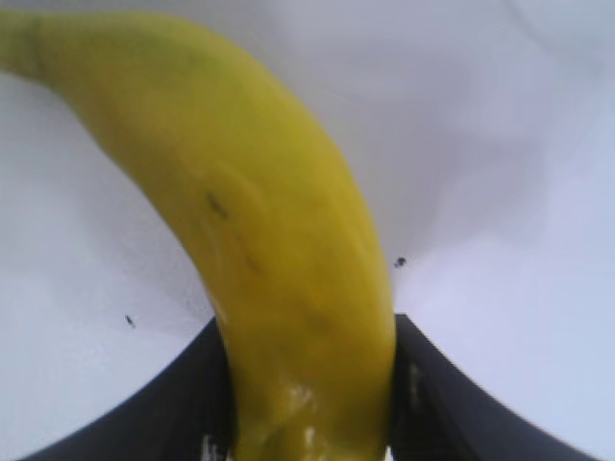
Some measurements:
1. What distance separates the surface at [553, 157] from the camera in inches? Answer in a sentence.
It's roughly 5.0 in from the lens.
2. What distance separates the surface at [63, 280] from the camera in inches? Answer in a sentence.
It's roughly 5.0 in from the lens.
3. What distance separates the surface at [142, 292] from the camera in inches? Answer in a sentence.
It's roughly 5.1 in from the lens.
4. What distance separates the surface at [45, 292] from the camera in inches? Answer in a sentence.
It's roughly 5.0 in from the lens.
